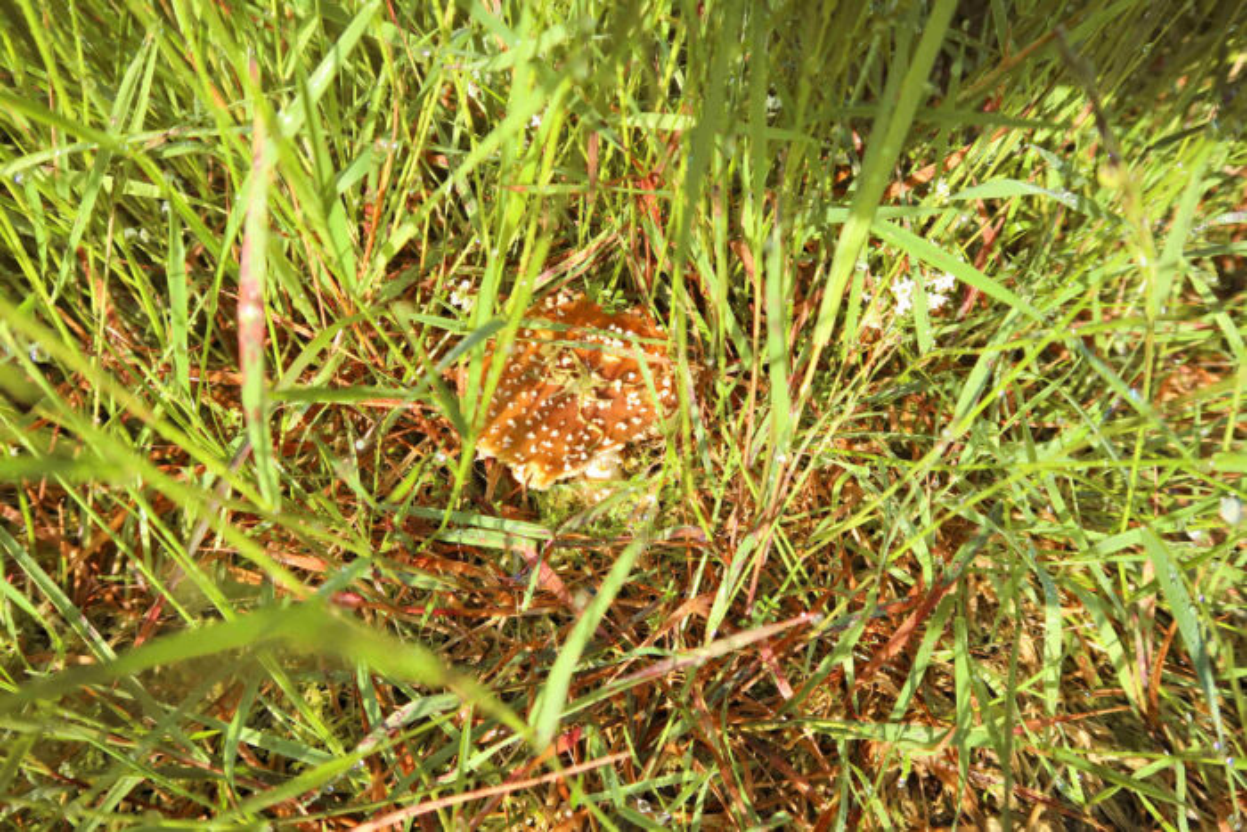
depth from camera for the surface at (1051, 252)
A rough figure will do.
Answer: Around 16 in.
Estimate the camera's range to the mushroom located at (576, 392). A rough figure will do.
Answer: The depth is 15 in.
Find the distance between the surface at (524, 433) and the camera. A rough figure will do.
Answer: Estimated at 14 in.
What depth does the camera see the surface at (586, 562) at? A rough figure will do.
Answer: Its depth is about 15 in.
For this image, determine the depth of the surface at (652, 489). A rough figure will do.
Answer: The depth is 15 in.
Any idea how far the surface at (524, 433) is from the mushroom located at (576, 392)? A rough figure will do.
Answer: That's roughly 1 in.
